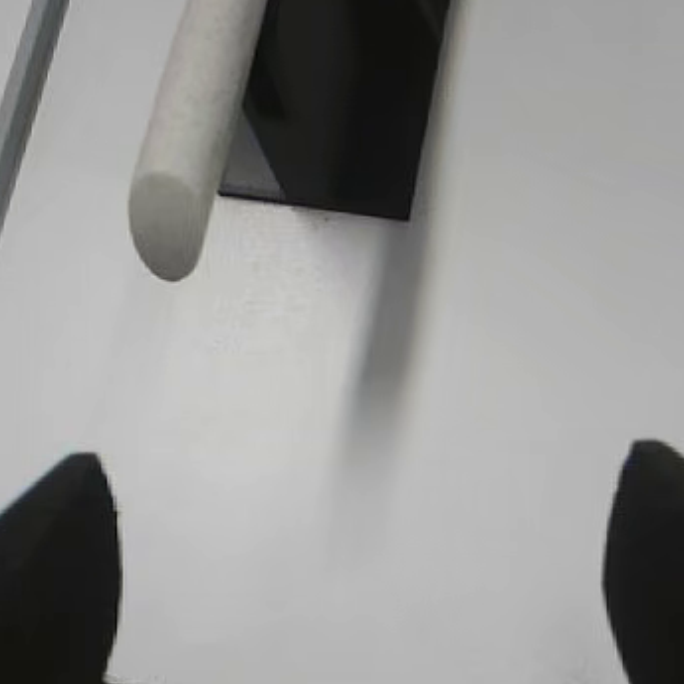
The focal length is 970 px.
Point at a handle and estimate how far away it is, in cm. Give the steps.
Location: (215, 46)
Edge pixels: (166, 65), (245, 87)
Apparent size = √((245 - 166)² + (87 - 65)²) = 82 px
True size ≈ 2.0 cm
Depth = focal length · true size / apparent size = 970 · 2.0 / 82 = 23.7 cm
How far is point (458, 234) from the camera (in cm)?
37.5
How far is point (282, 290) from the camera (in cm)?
37.6
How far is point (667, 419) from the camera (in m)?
0.35
